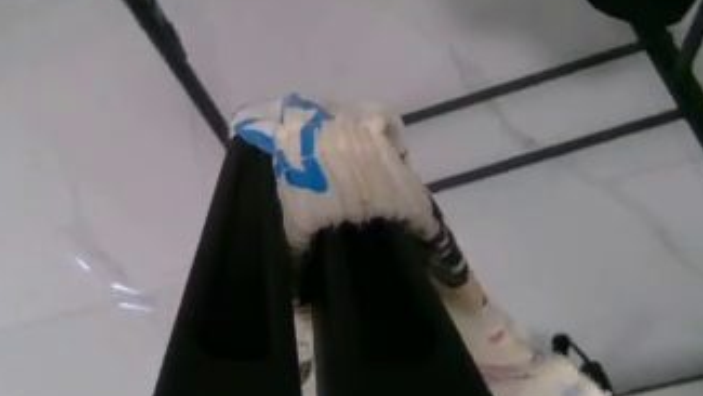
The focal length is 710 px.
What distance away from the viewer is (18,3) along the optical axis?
5.014 feet

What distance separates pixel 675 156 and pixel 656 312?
25.6 cm

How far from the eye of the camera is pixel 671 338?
3.653 feet

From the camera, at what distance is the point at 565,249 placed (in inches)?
46.50

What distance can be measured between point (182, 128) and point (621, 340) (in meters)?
0.827

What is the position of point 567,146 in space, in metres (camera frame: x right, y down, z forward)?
(0.349, -0.088, 1.243)

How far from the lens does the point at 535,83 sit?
1295 mm

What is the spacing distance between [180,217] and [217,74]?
1.011 ft

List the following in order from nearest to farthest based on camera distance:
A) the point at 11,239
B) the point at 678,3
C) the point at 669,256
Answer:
the point at 678,3
the point at 669,256
the point at 11,239

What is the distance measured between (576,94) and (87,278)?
0.923 meters

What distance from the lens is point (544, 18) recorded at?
1.345m

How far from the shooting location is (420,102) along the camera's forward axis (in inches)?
51.73

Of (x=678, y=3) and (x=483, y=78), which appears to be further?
(x=483, y=78)

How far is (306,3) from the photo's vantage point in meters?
1.434

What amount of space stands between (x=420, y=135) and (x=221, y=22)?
493 mm

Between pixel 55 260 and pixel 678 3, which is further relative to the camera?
pixel 55 260

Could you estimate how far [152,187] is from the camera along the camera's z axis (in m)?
1.317

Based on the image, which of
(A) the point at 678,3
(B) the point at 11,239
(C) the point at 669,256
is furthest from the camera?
(B) the point at 11,239

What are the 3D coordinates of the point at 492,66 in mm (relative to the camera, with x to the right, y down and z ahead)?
(246, -239, 1323)

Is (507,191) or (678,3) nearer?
(678,3)

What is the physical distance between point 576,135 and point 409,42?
0.341 meters

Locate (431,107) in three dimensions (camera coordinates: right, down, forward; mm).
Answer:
(137, -164, 1306)

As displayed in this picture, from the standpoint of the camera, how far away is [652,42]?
1282 millimetres
